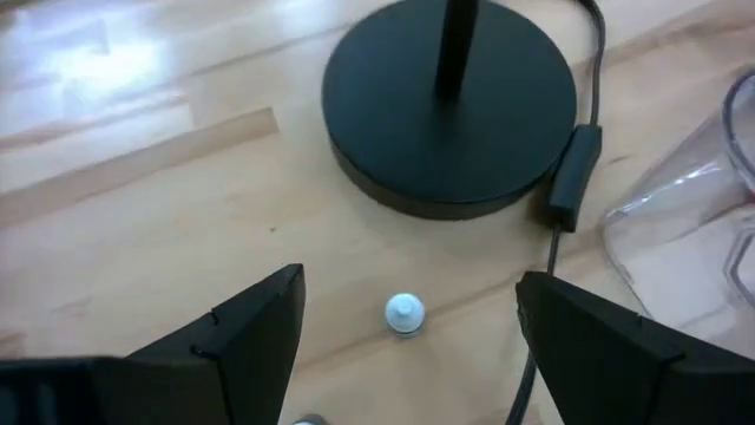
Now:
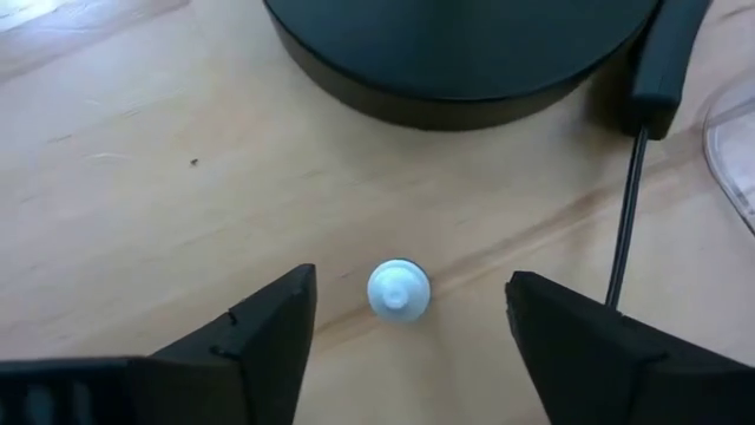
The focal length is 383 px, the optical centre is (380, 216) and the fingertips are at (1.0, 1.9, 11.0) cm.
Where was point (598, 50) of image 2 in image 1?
[530, 177]
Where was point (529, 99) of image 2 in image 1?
[491, 202]
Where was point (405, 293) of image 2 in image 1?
[411, 308]
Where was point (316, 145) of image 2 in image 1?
[354, 224]
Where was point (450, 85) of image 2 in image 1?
[441, 192]
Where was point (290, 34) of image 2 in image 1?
[344, 155]
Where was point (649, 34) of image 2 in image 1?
[560, 167]
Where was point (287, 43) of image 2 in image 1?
[340, 161]
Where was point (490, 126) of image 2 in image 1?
[466, 219]
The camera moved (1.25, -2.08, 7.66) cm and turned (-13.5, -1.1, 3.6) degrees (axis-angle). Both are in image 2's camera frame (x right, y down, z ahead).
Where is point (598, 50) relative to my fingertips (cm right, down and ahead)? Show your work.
Match in image 1: (530, 177)
Lens distortion: small
Without the rotation = (530, 177) rotated by (13.5, 1.1, -3.6) degrees = (542, 71)
Parallax in x = 542 − 598 = -56 px
Pixels from centre = 542 − 380 = 162 px
Depth = (focal length × move right − pixels from centre × move ahead) ÷ parallax = (383 × 1.25 − 162 × 7.66) ÷ (-56) = (478.75 − 1240.92) ÷ (-56) = -762.17 ÷ (-56) = 13.6 cm
Right of the camera = (x − centre x) × depth ÷ focal length = (598 − 380) × 13.6 ÷ 383 = 7.7 cm
Down from the camera = (y − centre y) × depth ÷ focal length = (50 − 216) × 13.6 ÷ 383 = -5.9 cm
From the fingertips = (right, down, depth) − fingertips = (7.7, -5.9, 13.6) − (1.0, 1.9, 11.0) = (6.7, -7.8, 2.6) cm
Would closing now pinch that exact spot? no
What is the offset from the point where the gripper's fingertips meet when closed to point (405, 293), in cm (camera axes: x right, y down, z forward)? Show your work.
Match in image 1: (411, 308)
Lens distortion: small
Without the rotation = (411, 308) rotated by (13.5, 1.1, -3.6) degrees = (420, 214)
Parallax in y = 214 − 293 = -79 px
Pixels from centre = 214 − 216 = -2 px
Depth = (focal length × move down − pixels from centre × move ahead) ÷ parallax = (383 × (-2.08) − (-2) × 7.66) ÷ (-79) = (-796.64 − (-15.32)) ÷ (-79) = -781.32 ÷ (-79) = 9.9 cm
Right of the camera = (x − centre x) × depth ÷ focal length = (405 − 380) × 9.9 ÷ 383 = 0.6 cm
Down from the camera = (y − centre y) × depth ÷ focal length = (293 − 216) × 9.9 ÷ 383 = 2.0 cm
From the fingertips = (right, down, depth) − fingertips = (0.6, 2.0, 9.9) − (1.0, 1.9, 11.0) = (-0.4, 0.1, -1.1) cm
Would closing now pinch that exact spot? yes
